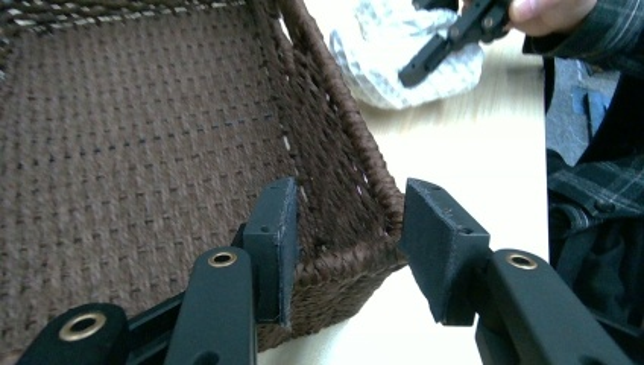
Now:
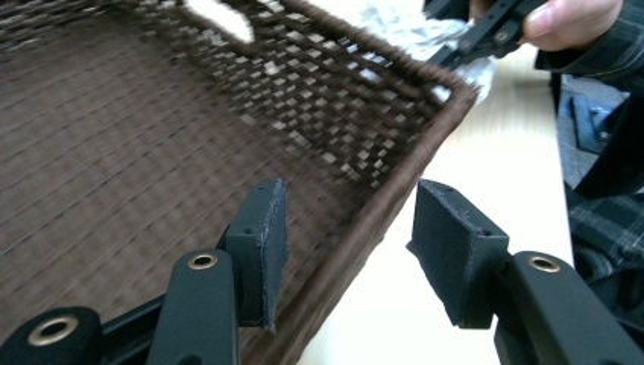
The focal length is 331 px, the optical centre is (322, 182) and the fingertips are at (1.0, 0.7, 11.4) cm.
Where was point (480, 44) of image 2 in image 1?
[469, 31]
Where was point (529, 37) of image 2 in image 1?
[515, 22]
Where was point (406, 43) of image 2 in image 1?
[399, 35]
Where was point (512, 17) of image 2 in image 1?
[497, 3]
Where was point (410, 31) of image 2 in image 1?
[403, 23]
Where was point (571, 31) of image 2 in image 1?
[555, 14]
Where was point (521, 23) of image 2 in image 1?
[507, 9]
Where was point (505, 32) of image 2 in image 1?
[491, 18]
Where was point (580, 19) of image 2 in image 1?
[562, 2]
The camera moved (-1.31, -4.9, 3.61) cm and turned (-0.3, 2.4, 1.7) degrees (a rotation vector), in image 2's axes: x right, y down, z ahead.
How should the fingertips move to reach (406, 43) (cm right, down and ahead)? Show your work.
Same point in image 1: (399, 35)
Lens distortion: small
With the camera's turn undone = (399, 35) rotated by (0.3, -2.4, -1.7) degrees = (380, 32)
Disparity in x = 380 - 406 = -26 px
Pixels from centre = 380 - 322 = 58 px
Depth = (focal length * move right - pixels from centre * move ahead) / disparity = (331 * (-1.31) - 58 * 3.61) / (-26) = (-433.61 - 209.38) / (-26) = -642.99 / (-26) = 24.7 cm
Right of the camera = (x - centre x) * depth / focal length = (406 - 322) * 24.7 / 331 = 6.3 cm
Down from the camera = (y - centre y) * depth / focal length = (43 - 182) * 24.7 / 331 = -10.4 cm
From the fingertips = (right, down, depth) - fingertips = (6.3, -10.4, 24.7) - (1.0, 0.7, 11.4) = (5.3, -11.1, 13.3) cm
Between the fingers? no
